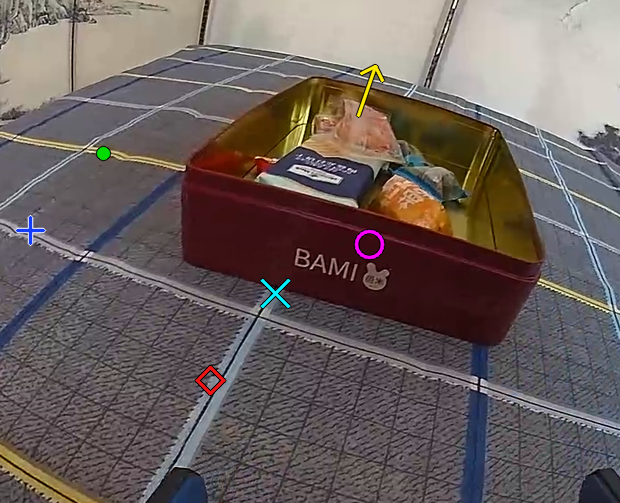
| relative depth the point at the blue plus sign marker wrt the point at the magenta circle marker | 4.0cm |
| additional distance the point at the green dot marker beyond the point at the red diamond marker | 15.4cm |
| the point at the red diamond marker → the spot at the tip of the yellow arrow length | 80.9cm |
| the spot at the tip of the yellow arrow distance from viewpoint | 83.7cm |
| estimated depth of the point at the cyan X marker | 21.4cm |
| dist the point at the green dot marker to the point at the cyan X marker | 21.0cm |
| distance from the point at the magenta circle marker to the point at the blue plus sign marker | 20.0cm |
